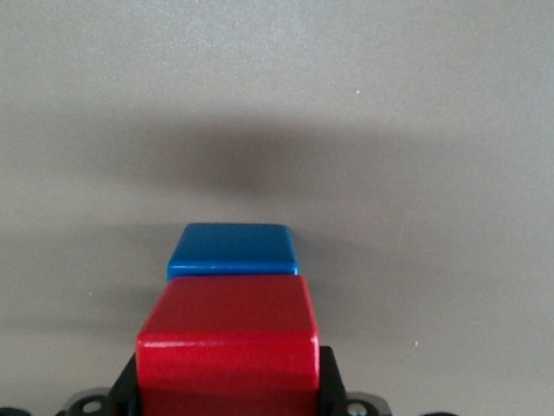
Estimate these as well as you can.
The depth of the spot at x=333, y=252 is 22.1 centimeters.
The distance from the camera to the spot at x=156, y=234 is 21.4 centimeters.
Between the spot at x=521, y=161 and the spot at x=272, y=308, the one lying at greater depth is the spot at x=521, y=161.
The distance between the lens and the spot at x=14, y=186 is 20.4 centimeters.
